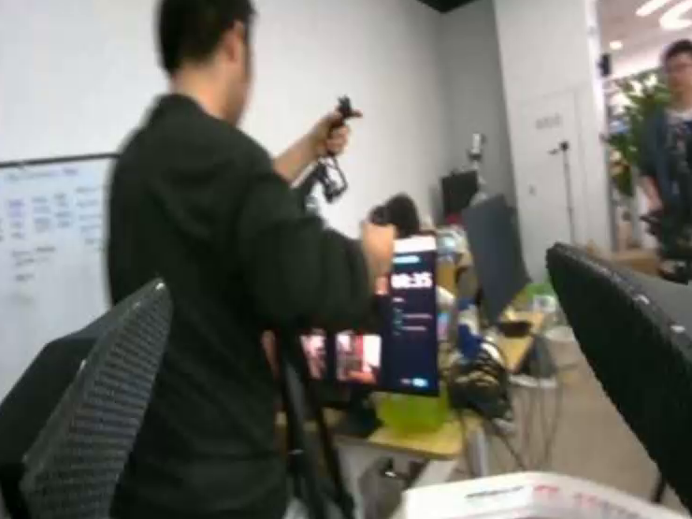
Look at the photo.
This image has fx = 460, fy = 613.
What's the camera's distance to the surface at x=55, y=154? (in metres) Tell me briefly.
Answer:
It's roughly 2.16 m from the lens.
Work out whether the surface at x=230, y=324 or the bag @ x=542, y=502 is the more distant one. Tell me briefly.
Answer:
Probably the surface at x=230, y=324.
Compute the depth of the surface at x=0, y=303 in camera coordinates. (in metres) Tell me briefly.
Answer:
The surface at x=0, y=303 sits about 1.98 m away.
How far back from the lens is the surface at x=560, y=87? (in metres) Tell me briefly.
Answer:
Looks like 4.39 m.
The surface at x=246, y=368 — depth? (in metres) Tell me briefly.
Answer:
Its depth is about 0.77 m.
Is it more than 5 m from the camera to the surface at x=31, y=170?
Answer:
No
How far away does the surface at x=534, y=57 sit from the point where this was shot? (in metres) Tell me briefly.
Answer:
Estimated at 4.50 m.
